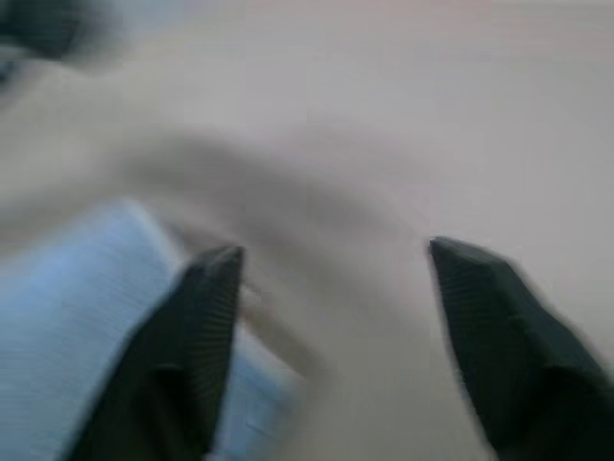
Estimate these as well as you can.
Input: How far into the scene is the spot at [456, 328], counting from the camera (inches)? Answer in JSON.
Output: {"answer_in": 3.4}
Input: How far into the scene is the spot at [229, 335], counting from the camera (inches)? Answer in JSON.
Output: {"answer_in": 3.3}
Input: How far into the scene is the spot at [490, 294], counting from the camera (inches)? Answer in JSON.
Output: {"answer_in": 2.8}
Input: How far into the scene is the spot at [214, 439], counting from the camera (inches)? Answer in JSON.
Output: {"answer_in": 2.8}
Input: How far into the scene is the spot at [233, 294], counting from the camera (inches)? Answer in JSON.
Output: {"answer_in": 3.6}
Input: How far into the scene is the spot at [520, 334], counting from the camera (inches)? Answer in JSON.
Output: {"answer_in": 2.5}
